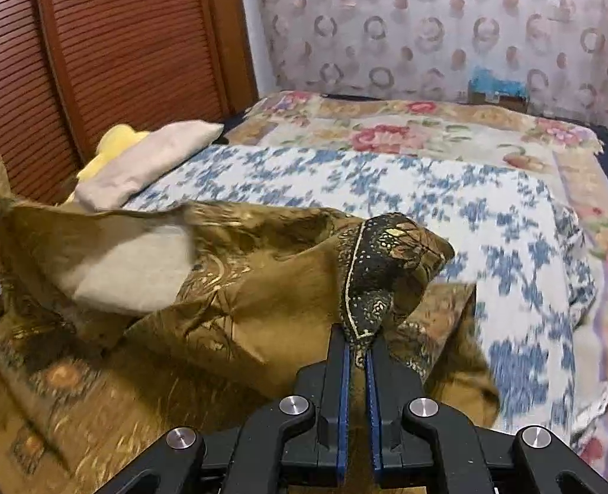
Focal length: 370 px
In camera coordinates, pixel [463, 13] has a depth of 153.8cm.
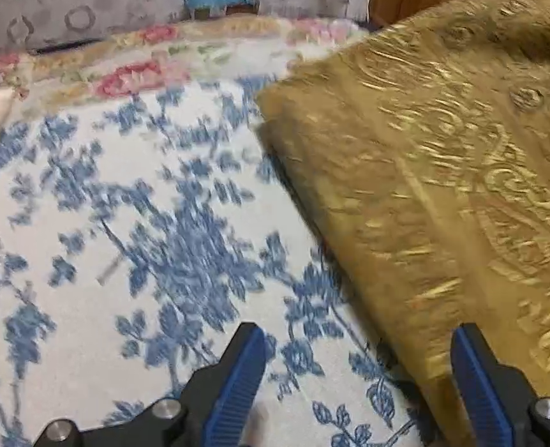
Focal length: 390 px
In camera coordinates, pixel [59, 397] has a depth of 14.2cm.
